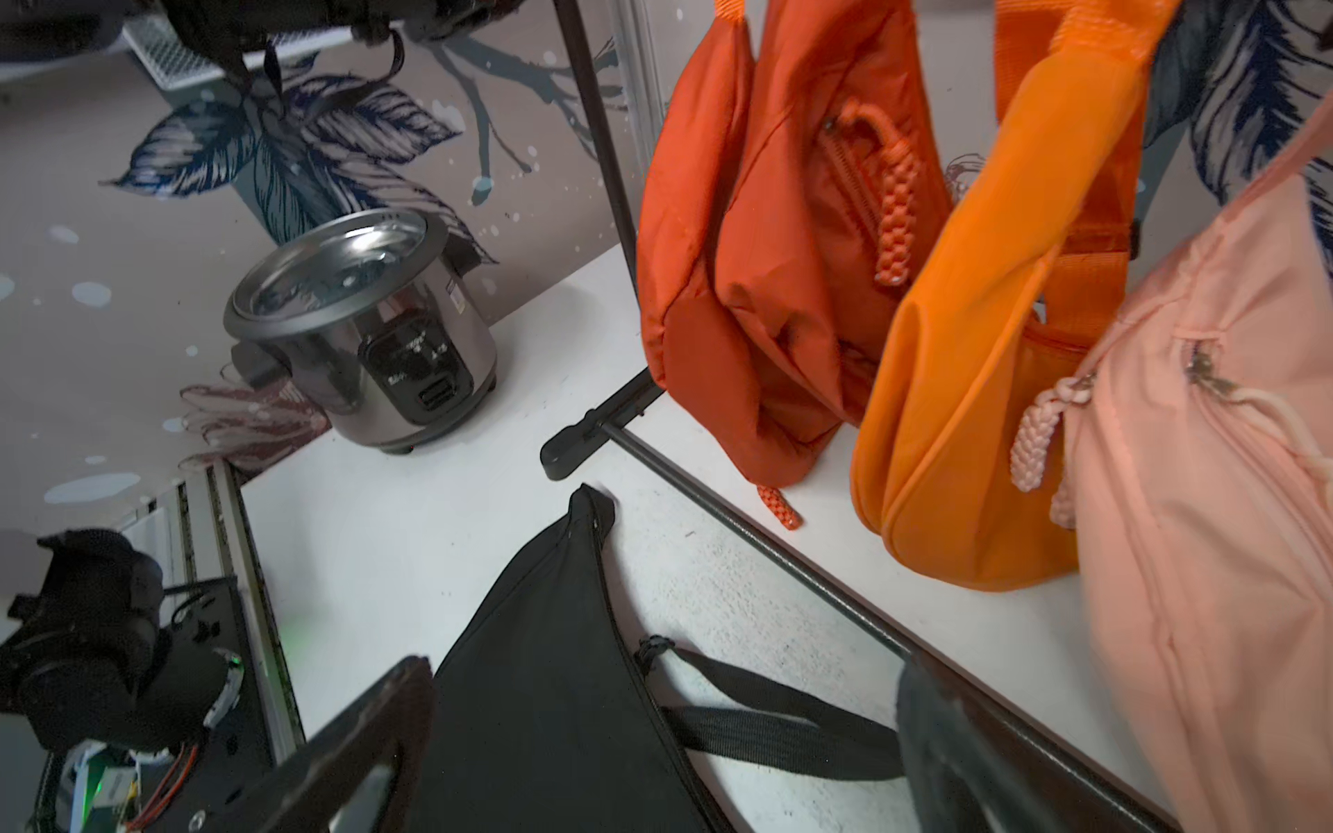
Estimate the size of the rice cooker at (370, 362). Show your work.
Real span ≈ 23.8 cm
Endpoints: (314, 228), (408, 451)
Span in pixels = √((408 - 314)² + (451 - 228)²) = 242 px
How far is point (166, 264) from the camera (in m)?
0.473
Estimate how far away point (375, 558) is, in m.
0.427
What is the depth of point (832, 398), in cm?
24.0
